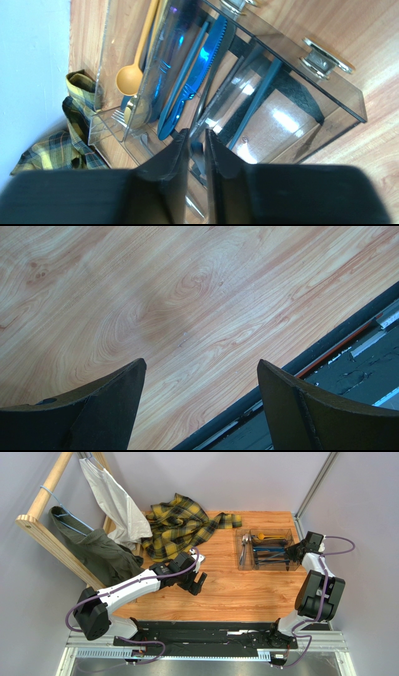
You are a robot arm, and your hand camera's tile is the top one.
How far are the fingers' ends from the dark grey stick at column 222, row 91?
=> 9.6cm
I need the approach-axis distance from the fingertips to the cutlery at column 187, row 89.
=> 10.4cm
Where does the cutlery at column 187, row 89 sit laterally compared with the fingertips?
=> left 1.1cm
